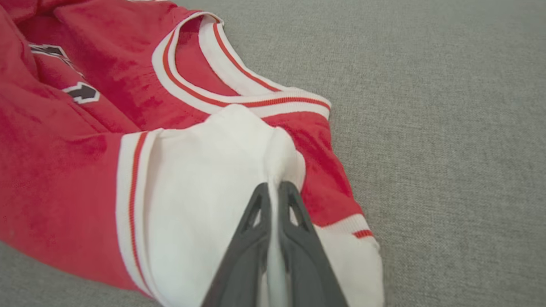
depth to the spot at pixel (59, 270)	131 millimeters
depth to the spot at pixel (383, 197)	130 millimeters
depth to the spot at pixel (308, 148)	142 millimeters
